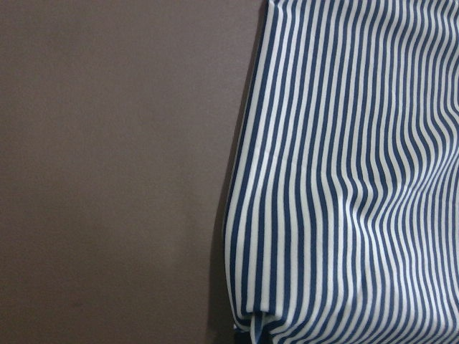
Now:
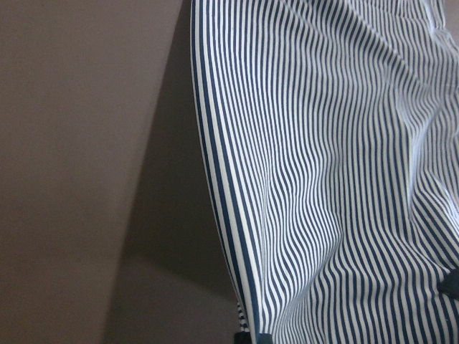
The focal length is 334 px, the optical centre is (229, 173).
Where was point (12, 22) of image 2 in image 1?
out of view
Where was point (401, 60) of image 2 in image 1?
out of view
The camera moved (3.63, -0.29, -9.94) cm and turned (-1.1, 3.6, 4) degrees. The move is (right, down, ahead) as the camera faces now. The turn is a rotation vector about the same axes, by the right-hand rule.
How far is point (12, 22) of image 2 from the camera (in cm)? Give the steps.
Match in image 1: out of view, so can't triangulate
Depth ≈ 24.6 cm
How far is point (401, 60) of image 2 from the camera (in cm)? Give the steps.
Match in image 1: out of view, so can't triangulate
Depth ≈ 38.6 cm
